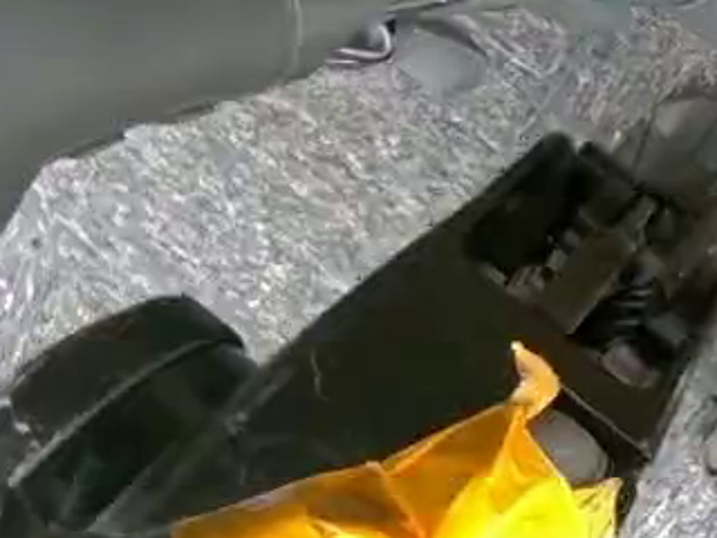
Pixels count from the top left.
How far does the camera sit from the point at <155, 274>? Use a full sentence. From the viewpoint of this photo, the point at <155, 274> is 37 in away.
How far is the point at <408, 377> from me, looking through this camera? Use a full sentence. Relative to the camera, the point at <408, 377> sits at a depth of 10 in.
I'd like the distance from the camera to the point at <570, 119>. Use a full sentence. From the viewpoint of this photo, the point at <570, 119> is 29 in away.
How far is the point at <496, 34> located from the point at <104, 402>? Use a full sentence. The segment joining the point at <496, 34> and the point at <104, 402> has a length of 22 in.
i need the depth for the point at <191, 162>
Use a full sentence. The point at <191, 162> appears at a camera distance of 35 in.
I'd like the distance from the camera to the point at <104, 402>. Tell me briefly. The point at <104, 402> sits 9 in from the camera.
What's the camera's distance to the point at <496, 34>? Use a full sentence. From where the picture was taken, the point at <496, 34> is about 29 in away.
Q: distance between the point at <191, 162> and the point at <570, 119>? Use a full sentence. The point at <570, 119> lies at a distance from the point at <191, 162> of about 14 in.
